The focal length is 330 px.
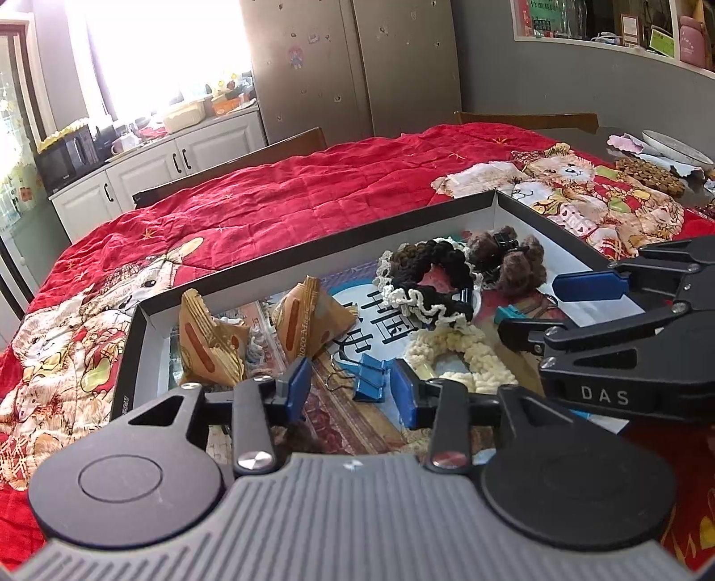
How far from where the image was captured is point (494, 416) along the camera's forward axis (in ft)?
0.289

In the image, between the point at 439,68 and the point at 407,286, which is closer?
the point at 407,286

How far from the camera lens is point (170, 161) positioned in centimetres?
145.0

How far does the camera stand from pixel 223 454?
14.8 cm

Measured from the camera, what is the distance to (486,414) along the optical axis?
0.089 meters

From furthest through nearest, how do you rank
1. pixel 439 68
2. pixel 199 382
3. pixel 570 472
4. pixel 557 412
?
pixel 439 68 → pixel 199 382 → pixel 557 412 → pixel 570 472

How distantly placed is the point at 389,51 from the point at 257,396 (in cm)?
146.9

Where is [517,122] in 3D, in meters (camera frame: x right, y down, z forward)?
(0.416, -0.412, 0.705)

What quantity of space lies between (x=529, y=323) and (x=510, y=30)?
138.1cm

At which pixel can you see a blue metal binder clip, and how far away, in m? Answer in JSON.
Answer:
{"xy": [368, 375], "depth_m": 0.173}

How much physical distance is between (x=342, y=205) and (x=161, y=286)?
0.216 meters

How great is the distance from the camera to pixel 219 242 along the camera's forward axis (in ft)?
1.142

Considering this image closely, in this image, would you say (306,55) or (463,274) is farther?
(306,55)

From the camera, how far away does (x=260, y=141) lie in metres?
1.542

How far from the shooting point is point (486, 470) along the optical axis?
0.055 metres

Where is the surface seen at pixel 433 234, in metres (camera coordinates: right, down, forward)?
(0.065, -0.041, 0.269)

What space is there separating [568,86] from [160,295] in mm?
1268

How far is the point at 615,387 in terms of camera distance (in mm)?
81
